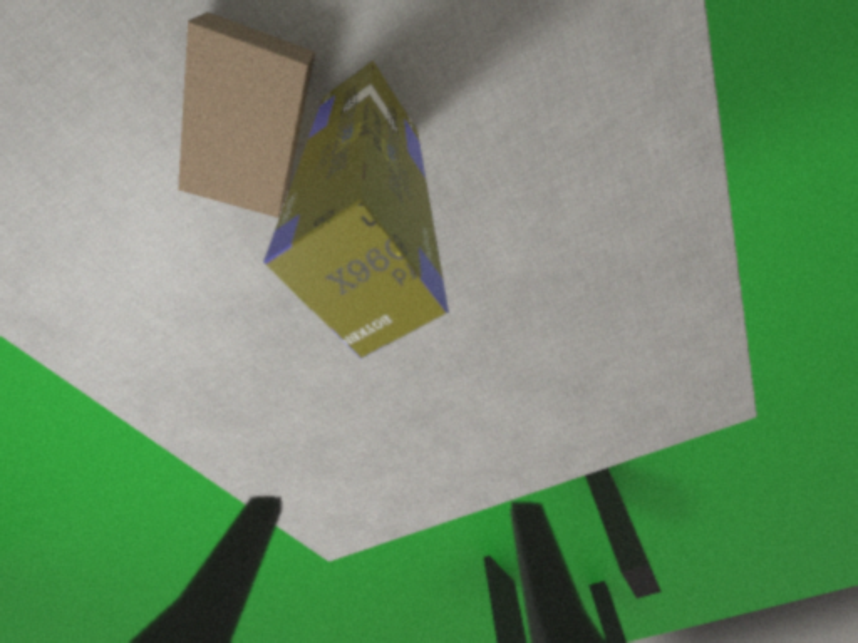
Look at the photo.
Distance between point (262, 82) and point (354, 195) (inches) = 8.0
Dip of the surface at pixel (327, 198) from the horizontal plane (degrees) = 90
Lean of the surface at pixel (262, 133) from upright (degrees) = 90
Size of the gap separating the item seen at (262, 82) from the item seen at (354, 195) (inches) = 0.5
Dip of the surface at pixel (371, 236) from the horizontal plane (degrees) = 0
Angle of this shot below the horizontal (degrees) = 51
